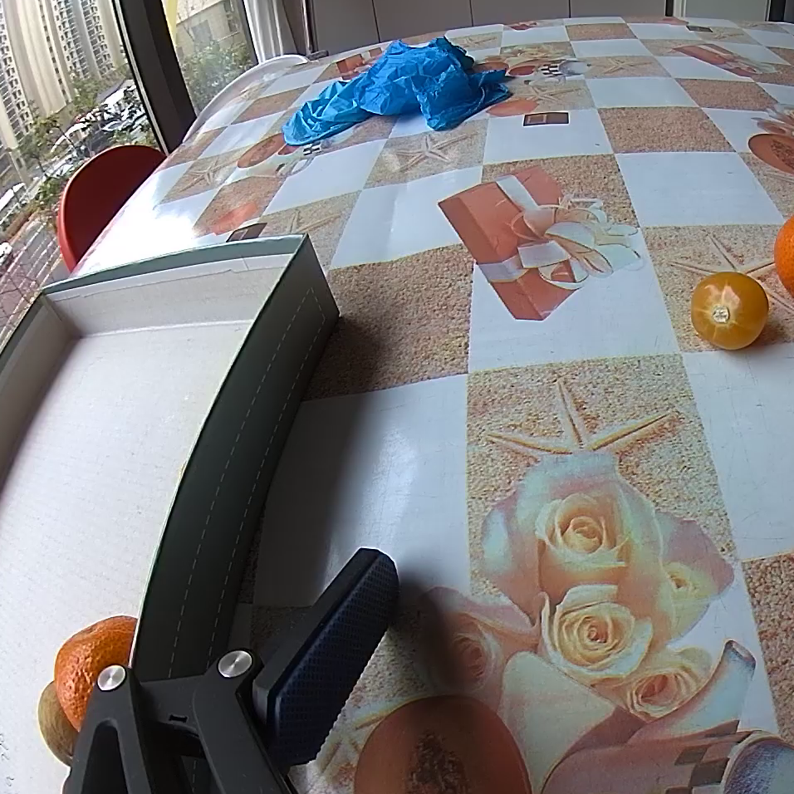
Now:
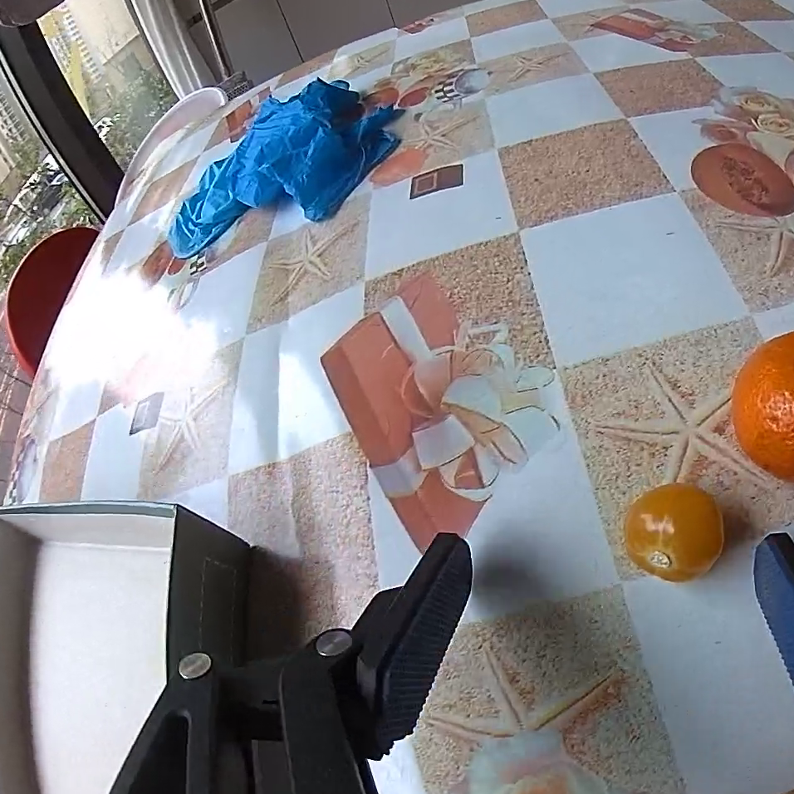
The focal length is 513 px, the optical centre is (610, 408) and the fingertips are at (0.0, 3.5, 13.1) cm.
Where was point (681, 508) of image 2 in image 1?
[739, 283]
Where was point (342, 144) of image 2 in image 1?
[467, 82]
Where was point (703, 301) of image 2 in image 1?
[752, 211]
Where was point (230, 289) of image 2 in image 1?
[347, 163]
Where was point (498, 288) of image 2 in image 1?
[596, 180]
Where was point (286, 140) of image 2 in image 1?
[420, 67]
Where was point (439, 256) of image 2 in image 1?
[548, 158]
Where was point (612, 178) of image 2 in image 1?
[688, 137]
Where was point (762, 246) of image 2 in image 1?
out of view
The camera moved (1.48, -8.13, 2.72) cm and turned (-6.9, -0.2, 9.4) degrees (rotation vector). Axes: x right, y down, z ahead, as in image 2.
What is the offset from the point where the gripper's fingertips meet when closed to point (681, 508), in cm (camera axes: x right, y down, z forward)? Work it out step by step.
Same point in image 1: (739, 283)
Lens distortion: small
Corrected for the turn = (739, 283) rotated by (6.9, 0.2, -9.4) degrees = (718, 195)
Parallax in y = 195 - 508 = -313 px
Pixels from centre = 195 - 408 = -213 px
Depth = (focal length * move down - pixels from centre * move ahead) / parallax = (513 * (-8.13) - (-213) * 2.72) / (-313) = (-4170.69 - (-579.36)) / (-313) = -3591.33 / (-313) = 11.5 cm
Right of the camera = (x - centre x) * depth / focal length = (681 - 610) * 11.5 / 513 = 1.6 cm
Down from the camera = (y - centre y) * depth / focal length = (508 - 408) * 11.5 / 513 = 2.2 cm
From the fingertips = (right, down, depth) - fingertips = (1.6, 2.2, 11.5) - (0.0, 3.5, 13.1) = (1.6, -1.3, -1.6) cm
Is that point where the fingertips would close? maybe
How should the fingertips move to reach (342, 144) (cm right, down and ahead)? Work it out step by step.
Same point in image 1: (467, 82)
Lens distortion: too large to triangulate
Depth by eye ≈ 21.1 cm
Right of the camera ≈ -13.7 cm
Down from the camera ≈ -13.5 cm
From the fingertips = (right, down, depth) - fingertips = (-13.7, -13.5, 21.1) - (0.0, 3.5, 13.1) = (-13.7, -17.0, 8.0) cm
Is that point where the fingertips would close? no
